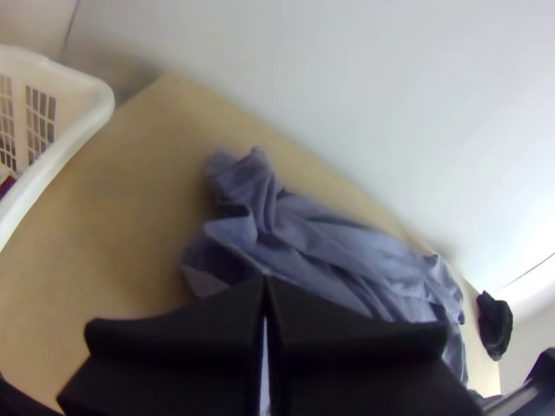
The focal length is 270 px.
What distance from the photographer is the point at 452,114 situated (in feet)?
1.507

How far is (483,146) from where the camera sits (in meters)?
0.492

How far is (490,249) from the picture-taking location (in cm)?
74.3

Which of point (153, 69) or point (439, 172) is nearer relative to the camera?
point (153, 69)

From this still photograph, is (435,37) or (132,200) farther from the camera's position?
(435,37)

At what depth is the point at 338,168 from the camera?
60.5cm

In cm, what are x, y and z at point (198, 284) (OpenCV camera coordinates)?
(-6.3, 6.1, 20.0)

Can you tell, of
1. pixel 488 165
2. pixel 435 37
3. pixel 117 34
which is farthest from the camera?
pixel 488 165

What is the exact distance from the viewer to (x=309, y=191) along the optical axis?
0.387 metres

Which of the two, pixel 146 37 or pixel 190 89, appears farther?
pixel 146 37

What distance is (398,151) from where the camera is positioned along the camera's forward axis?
549 mm

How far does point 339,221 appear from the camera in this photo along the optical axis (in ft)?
1.177

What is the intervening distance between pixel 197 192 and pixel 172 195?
0.029 m

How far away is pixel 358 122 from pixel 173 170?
400 millimetres

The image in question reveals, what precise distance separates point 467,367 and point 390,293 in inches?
14.09

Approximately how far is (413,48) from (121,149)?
503 mm

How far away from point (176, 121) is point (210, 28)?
25.2cm

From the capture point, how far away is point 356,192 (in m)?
0.481

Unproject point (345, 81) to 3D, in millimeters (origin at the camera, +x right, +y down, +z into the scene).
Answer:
(133, -242, 457)

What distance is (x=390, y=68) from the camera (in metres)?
0.424

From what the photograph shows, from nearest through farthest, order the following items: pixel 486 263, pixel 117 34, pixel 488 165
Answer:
1. pixel 117 34
2. pixel 488 165
3. pixel 486 263

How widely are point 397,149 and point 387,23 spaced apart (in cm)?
28.0

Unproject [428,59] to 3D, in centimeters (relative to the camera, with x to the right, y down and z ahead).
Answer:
(29.3, -28.5, 39.2)
